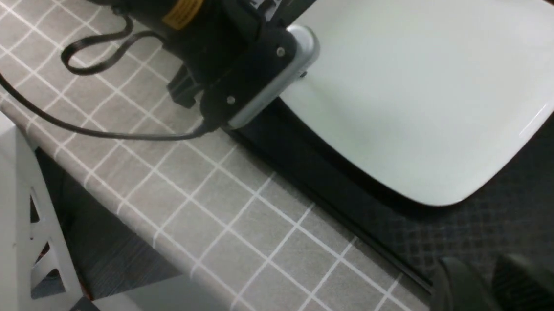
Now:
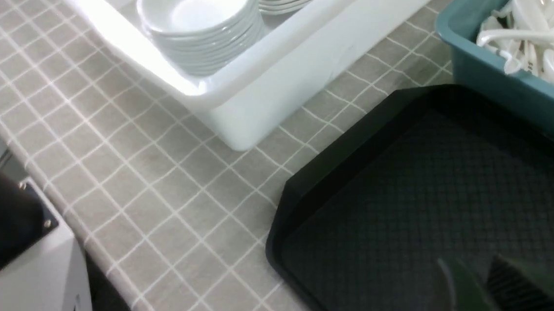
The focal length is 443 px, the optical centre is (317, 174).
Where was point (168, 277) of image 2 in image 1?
[117, 152]
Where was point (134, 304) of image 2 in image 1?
[86, 181]
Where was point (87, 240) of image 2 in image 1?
[29, 127]
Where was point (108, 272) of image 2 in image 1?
[55, 154]
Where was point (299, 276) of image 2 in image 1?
[252, 136]
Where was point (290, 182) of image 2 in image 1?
hidden
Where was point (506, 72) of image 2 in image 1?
out of view
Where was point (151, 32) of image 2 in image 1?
out of view
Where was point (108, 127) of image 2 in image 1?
[36, 13]
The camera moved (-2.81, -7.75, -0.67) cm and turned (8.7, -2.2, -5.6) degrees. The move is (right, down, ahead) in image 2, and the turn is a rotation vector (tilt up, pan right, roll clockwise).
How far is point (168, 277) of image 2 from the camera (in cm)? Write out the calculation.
Same point in image 1: (117, 152)
Lens distortion: small
Corrected for the turn = (117, 152) rotated by (-8.7, 2.2, 5.6) degrees = (137, 201)
Shift in y = 201 - 277 = -76 px
Pixels from centre = 201 - 174 = 27 px
Depth = (focal length * move down - pixels from centre * move ahead) / shift = (443 * (-7.75) - 27 * (-0.67)) / (-76) = (-3433.25 - (-18.09)) / (-76) = -3415.16 / (-76) = 44.9 cm
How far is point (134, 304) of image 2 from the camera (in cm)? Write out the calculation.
Same point in image 1: (86, 181)
Lens distortion: small
Corrected for the turn = (86, 181) rotated by (-8.7, 2.2, 5.6) degrees = (102, 226)
Shift in y = 226 - 304 = -78 px
Pixels from centre = 226 - 174 = 52 px
Depth = (focal length * move down - pixels from centre * move ahead) / shift = (443 * (-7.75) - 52 * (-0.67)) / (-78) = (-3433.25 - (-34.84)) / (-78) = -3398.41 / (-78) = 43.6 cm
